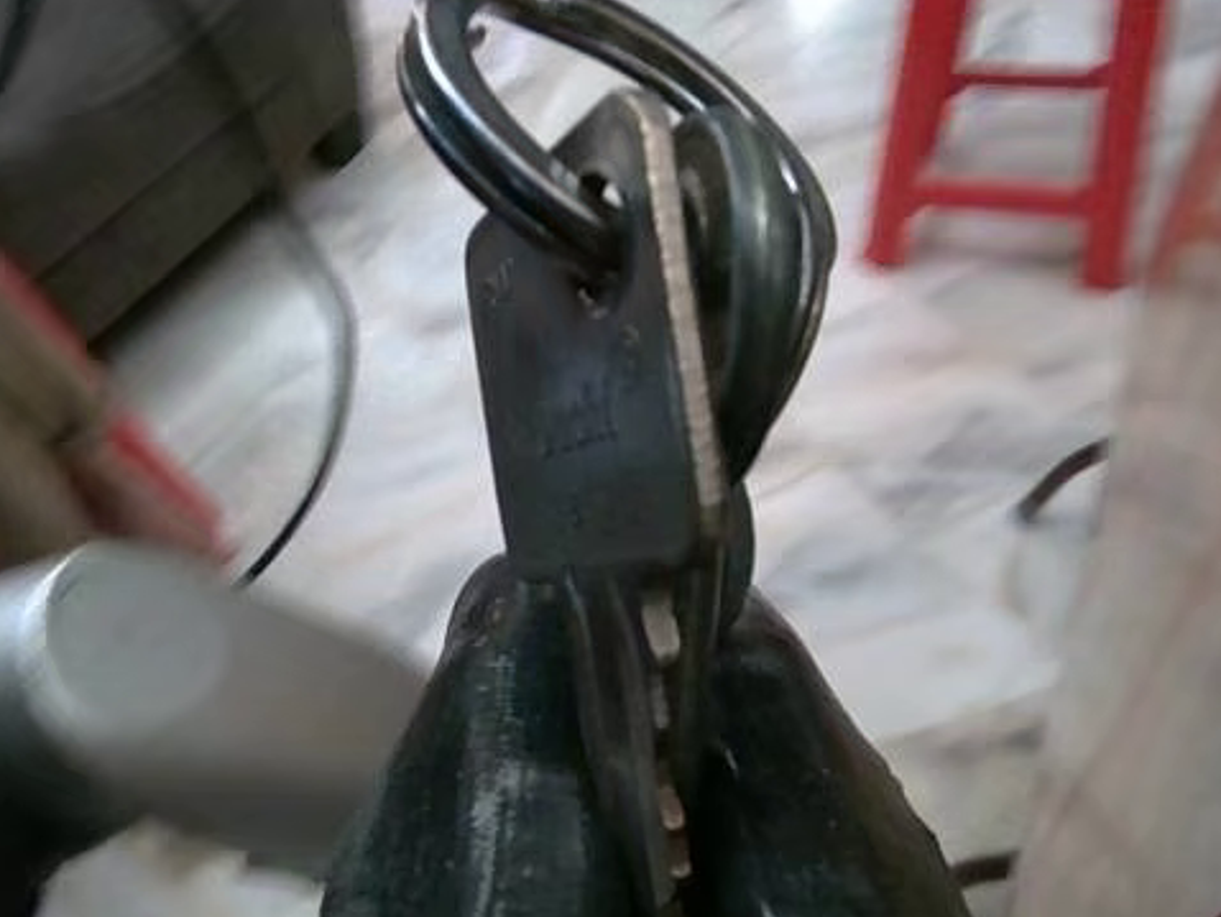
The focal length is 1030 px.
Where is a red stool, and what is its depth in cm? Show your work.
Pixel: (1125, 85)
Opposite edges: (895, 90), (1143, 127)
Span in pixels = √((1143 − 895)² + (127 − 90)²) = 251 px
Real span ≈ 25.8 cm
Distance from the camera = focal length × real span / span in pixels = 1030 × 25.8 / 251 = 105.9 cm
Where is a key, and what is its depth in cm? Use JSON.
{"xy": [609, 468], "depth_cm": 6.6}
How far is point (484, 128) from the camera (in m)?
0.064
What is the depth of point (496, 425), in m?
0.078
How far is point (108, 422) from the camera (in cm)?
100.8
